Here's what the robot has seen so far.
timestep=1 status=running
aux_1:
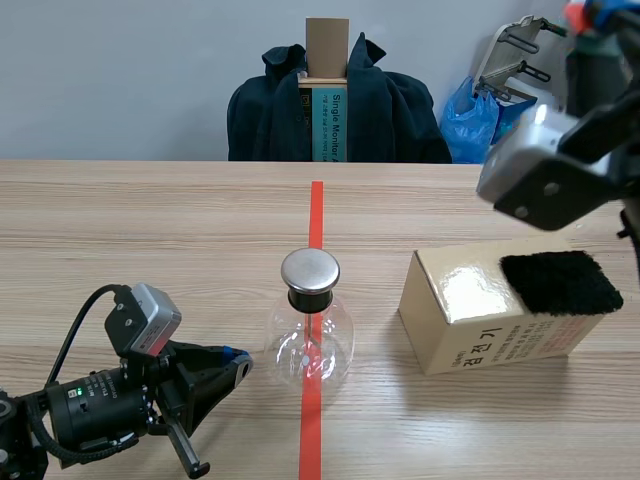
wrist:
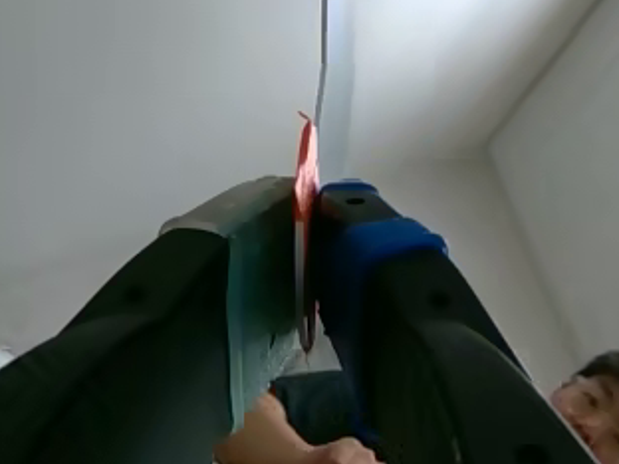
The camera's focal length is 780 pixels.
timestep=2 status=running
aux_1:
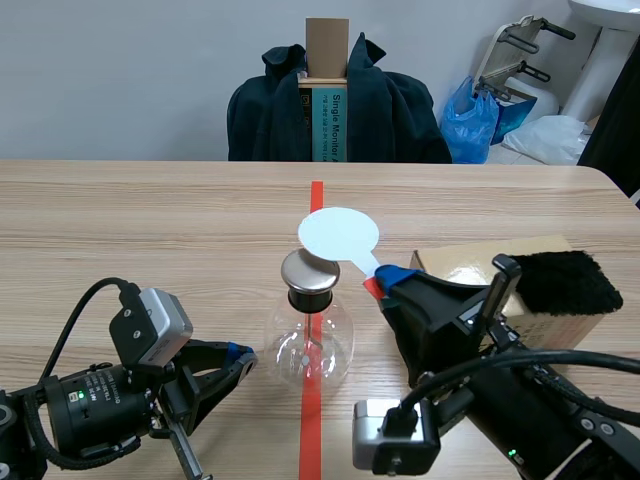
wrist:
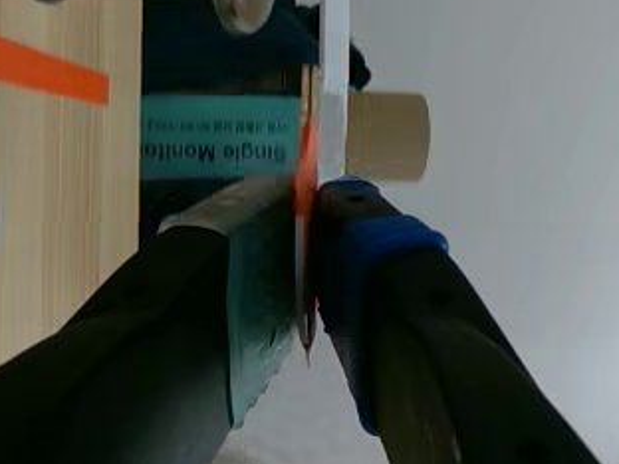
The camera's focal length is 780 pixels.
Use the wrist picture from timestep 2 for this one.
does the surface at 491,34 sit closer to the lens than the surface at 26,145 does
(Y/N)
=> N
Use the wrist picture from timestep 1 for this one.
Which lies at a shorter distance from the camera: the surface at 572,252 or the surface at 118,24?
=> The surface at 118,24
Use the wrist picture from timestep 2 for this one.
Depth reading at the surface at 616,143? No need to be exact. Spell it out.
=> Four feet
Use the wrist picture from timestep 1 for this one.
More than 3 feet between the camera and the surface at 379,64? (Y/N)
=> Y
